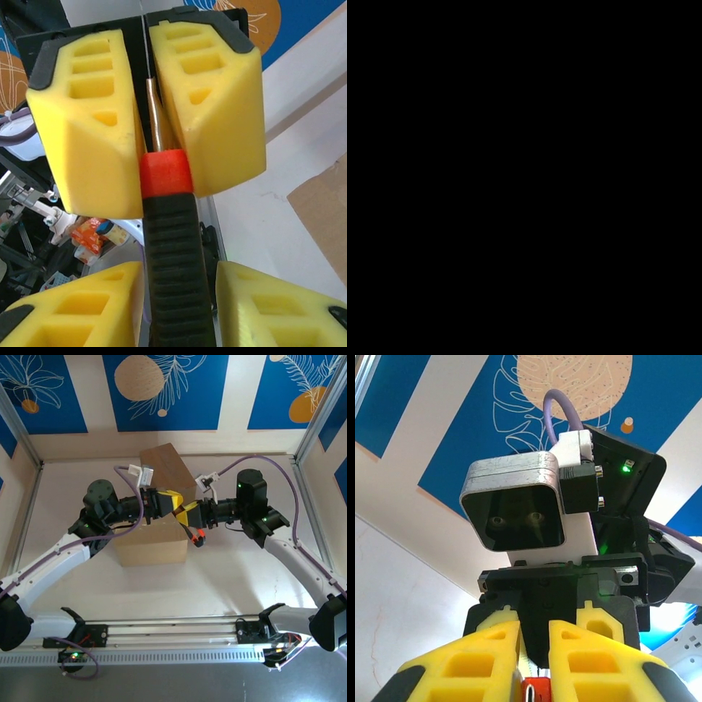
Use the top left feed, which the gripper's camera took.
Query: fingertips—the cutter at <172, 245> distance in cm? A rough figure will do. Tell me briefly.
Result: I estimate 3 centimetres.
